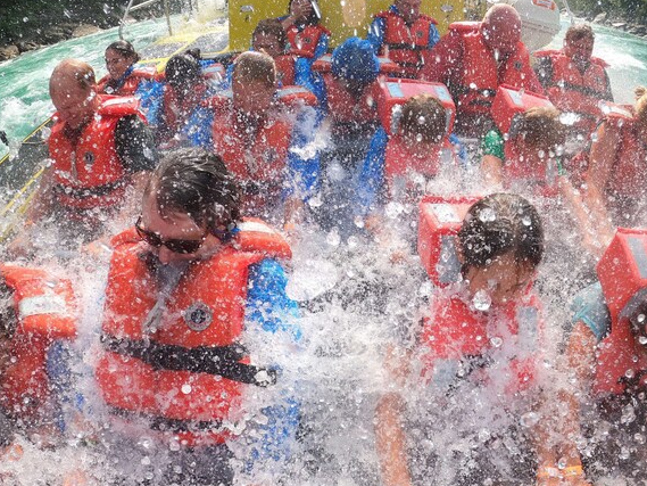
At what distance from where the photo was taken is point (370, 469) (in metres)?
2.29

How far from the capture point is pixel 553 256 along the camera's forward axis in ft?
11.5

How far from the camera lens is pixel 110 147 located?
341cm

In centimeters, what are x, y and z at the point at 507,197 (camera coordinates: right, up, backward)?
(64, 16, -194)

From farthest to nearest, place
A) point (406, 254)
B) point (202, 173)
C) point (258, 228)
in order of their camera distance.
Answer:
point (406, 254), point (258, 228), point (202, 173)

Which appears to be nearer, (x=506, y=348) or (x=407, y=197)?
(x=506, y=348)

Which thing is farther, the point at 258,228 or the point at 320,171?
the point at 320,171

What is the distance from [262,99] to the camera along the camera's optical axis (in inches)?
141

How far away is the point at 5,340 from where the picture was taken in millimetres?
2085

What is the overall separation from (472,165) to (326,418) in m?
2.16

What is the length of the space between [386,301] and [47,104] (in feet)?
25.2

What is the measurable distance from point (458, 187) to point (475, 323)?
5.62 feet

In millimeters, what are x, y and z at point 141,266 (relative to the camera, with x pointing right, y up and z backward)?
(-614, -79, -1951)

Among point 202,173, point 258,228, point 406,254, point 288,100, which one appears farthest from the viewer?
point 288,100

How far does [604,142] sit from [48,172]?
11.8 ft

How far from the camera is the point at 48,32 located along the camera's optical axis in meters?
24.1

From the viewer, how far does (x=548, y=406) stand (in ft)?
7.04

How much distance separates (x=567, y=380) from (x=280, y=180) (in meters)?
2.22

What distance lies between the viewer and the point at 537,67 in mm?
5449

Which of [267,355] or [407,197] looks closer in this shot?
[267,355]

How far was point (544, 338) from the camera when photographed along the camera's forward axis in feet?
6.97

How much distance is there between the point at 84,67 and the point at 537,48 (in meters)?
4.97

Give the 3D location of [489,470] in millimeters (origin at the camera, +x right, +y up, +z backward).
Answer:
(658, -897, -2267)
